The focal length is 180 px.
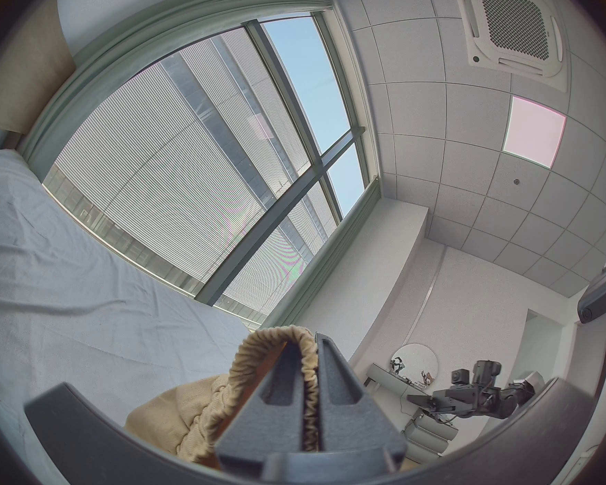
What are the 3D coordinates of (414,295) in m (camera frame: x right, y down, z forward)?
(1.695, 0.803, 2.392)

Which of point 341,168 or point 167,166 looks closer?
point 167,166

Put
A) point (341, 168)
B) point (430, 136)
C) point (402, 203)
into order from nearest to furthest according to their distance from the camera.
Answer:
point (430, 136) < point (341, 168) < point (402, 203)

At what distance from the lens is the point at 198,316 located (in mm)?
952

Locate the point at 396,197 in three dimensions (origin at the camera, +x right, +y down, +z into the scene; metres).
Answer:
(1.503, -0.733, 2.627)

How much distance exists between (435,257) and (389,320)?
1.324m

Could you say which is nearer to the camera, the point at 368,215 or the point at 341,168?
the point at 341,168

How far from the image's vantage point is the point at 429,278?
2.424m

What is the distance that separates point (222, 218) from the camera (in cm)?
128.2

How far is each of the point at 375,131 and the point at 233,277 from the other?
2.310 metres

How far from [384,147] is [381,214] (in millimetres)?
1002

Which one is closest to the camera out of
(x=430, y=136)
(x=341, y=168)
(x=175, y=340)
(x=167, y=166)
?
(x=175, y=340)

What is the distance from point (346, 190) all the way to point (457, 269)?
2212mm

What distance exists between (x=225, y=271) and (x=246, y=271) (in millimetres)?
188

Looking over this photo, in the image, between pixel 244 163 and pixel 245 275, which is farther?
pixel 245 275

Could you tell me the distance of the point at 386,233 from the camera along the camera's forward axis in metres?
2.387

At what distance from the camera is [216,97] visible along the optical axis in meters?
0.919

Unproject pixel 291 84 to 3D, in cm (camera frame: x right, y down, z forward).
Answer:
(-11.2, -140.9, 127.2)

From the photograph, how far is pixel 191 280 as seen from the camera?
123.2 centimetres

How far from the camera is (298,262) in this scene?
1.980 meters

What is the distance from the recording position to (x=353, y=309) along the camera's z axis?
1938 millimetres

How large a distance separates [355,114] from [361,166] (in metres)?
0.750

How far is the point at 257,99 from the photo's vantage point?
44.52 inches
